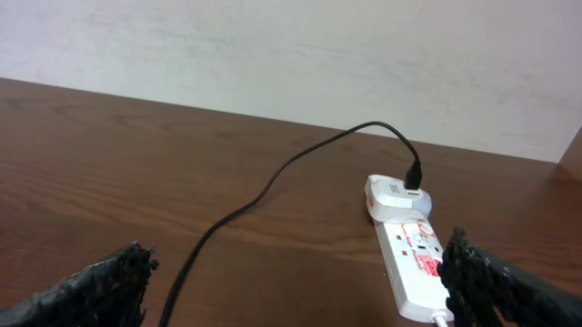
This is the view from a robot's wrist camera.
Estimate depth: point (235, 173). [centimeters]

Its depth is about 43.1 centimeters.

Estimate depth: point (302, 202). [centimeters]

Its depth is about 39.0 centimeters.

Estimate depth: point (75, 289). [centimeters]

Its depth is about 6.8 centimeters.

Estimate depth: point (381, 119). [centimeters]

Its depth is about 60.5 centimeters.

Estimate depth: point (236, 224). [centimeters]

Its depth is about 34.1 centimeters.

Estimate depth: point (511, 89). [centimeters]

Its depth is about 55.5 centimeters.

